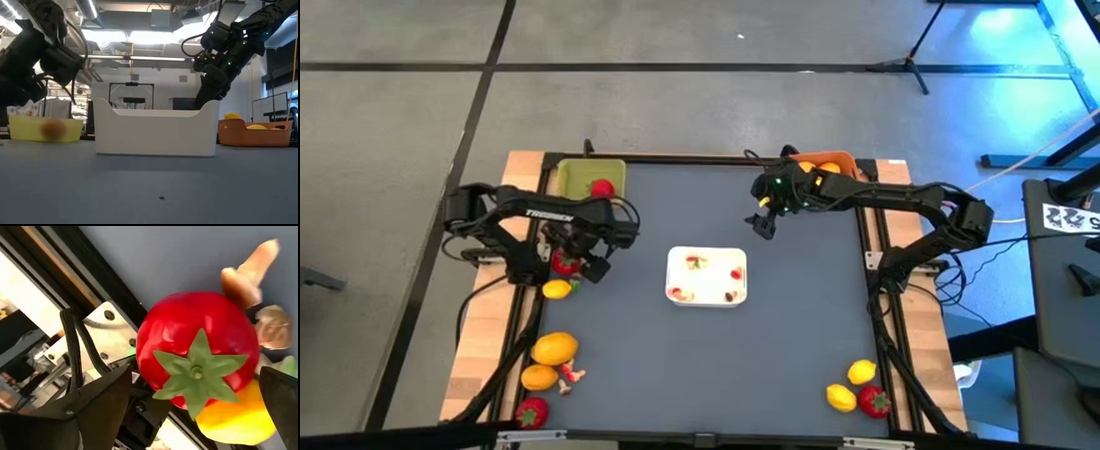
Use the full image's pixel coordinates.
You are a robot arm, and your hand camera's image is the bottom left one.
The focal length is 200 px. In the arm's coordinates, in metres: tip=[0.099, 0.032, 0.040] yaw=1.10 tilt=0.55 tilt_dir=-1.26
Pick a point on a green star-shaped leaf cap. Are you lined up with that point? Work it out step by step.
Green star-shaped leaf cap: pixel (196, 373)
Spot straight below the gripper: (216, 316)
Error right in the image ≈ 0.005 m (as if seen from straight overhead; perspective puts the point's pixel left of the landing spot)
Error up in the image ≈ 0.012 m (as if seen from straight overhead; perspective puts the point's pixel below the landing spot)
Image right, in the arm's axes = (cos(yaw), sin(yaw)) = (cos(1.10), sin(1.10)) = (0.454, 0.891)
Image up, in the arm's axes = (-sin(yaw), cos(yaw)) = (-0.891, 0.454)
Move = error right × image right + error up × image up = 0.005 × (0.454, 0.891) + 0.012 × (-0.891, 0.454) = (-0.008, 0.010) m
Goal = tip + move = (0.099, 0.032) + (-0.008, 0.010) = (0.091, 0.042) m
Distance to move = √((-0.008)² + 0.010²) = 0.013 m
Lined up (within 0.02 m)? 0.013 < 0.02, so yes
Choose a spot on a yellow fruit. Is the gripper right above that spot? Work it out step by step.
Yellow fruit: pixel (237, 411)
Spot straight below the gripper: (216, 316)
Error right in the image ≈ 0.032 m
Error up in the image ≈ -0.041 m
Image right, in the arm's axes = (cos(yaw), sin(yaw)) = (cos(1.10), sin(1.10)) = (0.454, 0.891)
Image up, in the arm's axes = (-sin(yaw), cos(yaw)) = (-0.891, 0.454)
Move = error right × image right + error up × image up = 0.032 × (0.454, 0.891) + (-0.041) × (-0.891, 0.454) = (0.051, 0.010) m
Goal = tip + move = (0.099, 0.032) + (0.051, 0.010) = (0.150, 0.042) m
Distance to move = √(0.051² + 0.010²) = 0.052 m
Lined up (within 0.02 m)? 0.052 ≥ 0.02, so no
